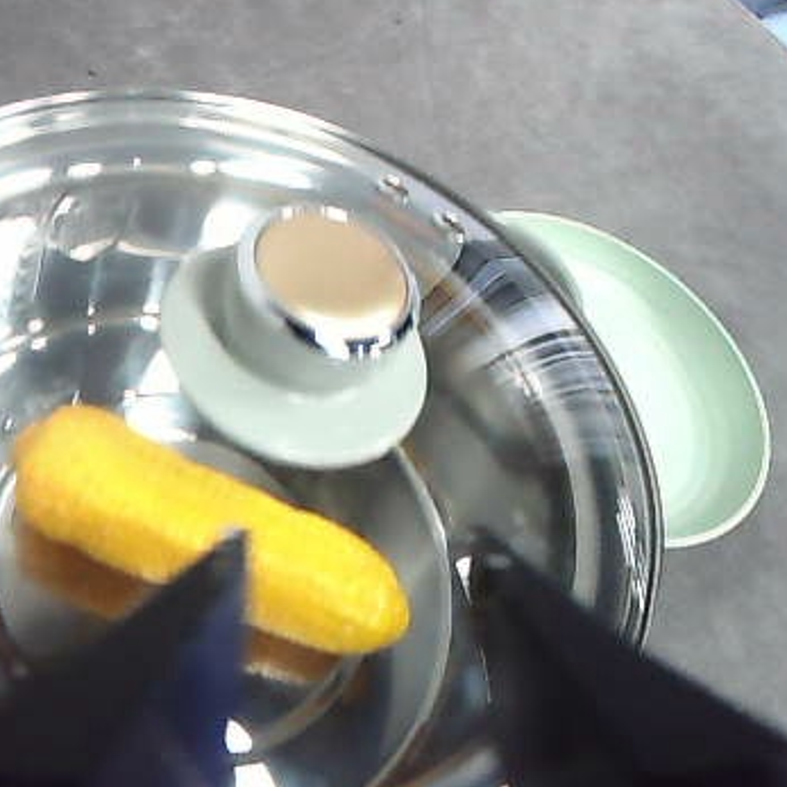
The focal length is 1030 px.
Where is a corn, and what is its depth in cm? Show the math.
Position in the image: (103, 491)
Edge pixels: (17, 444), (402, 634)
Size in the image = sqrt((402 - 17)**2 + (634 - 444)**2) = 429 px
True size ~ 13.1 cm
Distance from the camera = focal length * true size / size in the image = 1030 * 13.1 / 429 = 31.5 cm
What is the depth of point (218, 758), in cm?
11.3
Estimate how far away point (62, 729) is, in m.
0.08
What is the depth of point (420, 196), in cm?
34.7
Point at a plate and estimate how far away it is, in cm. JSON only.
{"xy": [688, 377], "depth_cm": 55.9}
